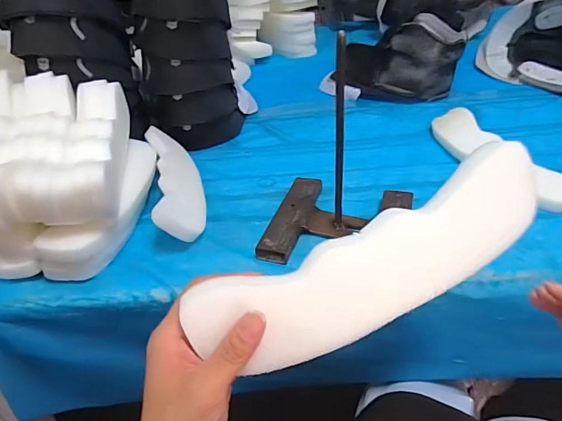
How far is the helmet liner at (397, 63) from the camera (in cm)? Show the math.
Edges: (345, 48), (465, 48)
Actual size ≈ 24.5 cm
Size in pixels = 465 − 345 = 120 px
Focal length ≈ 410 px
Depth = focal length × actual size ÷ size in pixels = 410 × 24.5 ÷ 120 = 83.7 cm
